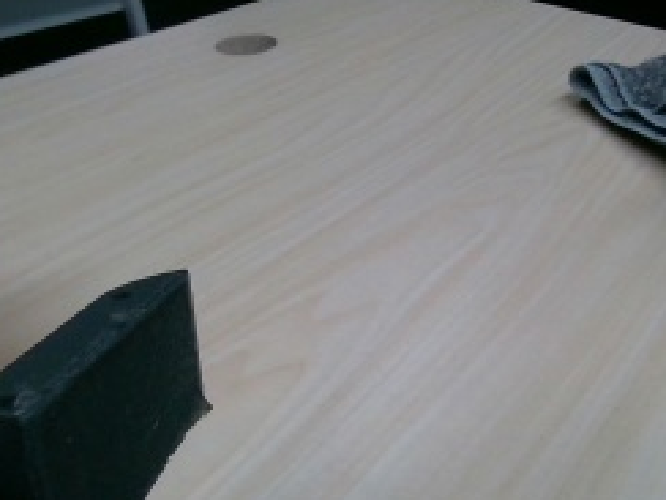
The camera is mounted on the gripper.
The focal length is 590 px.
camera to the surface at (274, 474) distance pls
7.6 in.

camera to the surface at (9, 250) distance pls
11.9 in.

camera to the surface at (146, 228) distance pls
12.0 in.

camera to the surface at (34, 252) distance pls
11.7 in.

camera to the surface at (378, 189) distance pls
12.4 in.

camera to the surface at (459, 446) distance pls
7.5 in.

